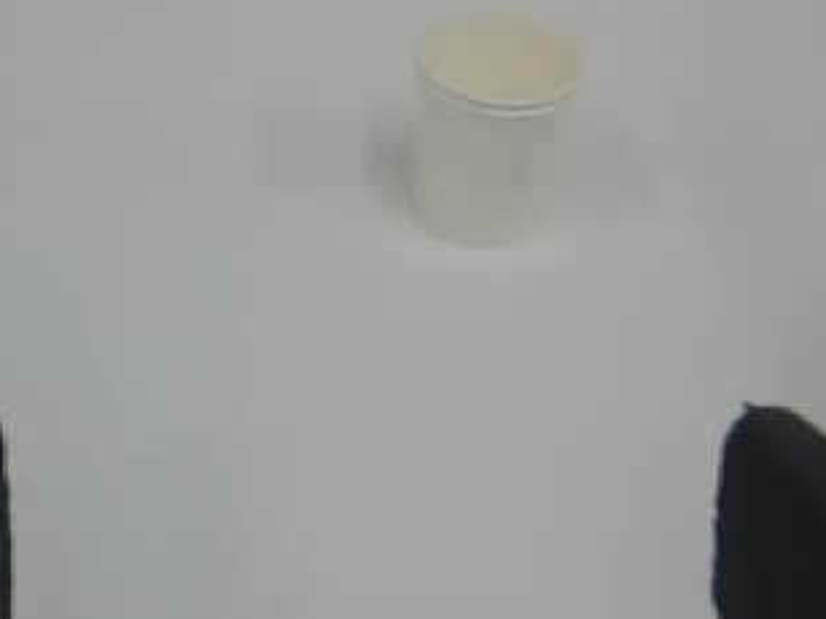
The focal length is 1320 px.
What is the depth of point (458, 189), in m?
0.572
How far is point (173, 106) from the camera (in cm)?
65.5
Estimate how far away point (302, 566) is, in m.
0.449
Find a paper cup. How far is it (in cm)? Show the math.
Position in the image: (496, 74)
Endpoints: (463, 244), (508, 17)
Apparent size = √((508 - 463)² + (244 - 17)²) = 231 px
Actual size ≈ 10.3 cm
Distance from the camera = focal length · actual size / apparent size = 1320 · 10.3 / 231 = 58.9 cm
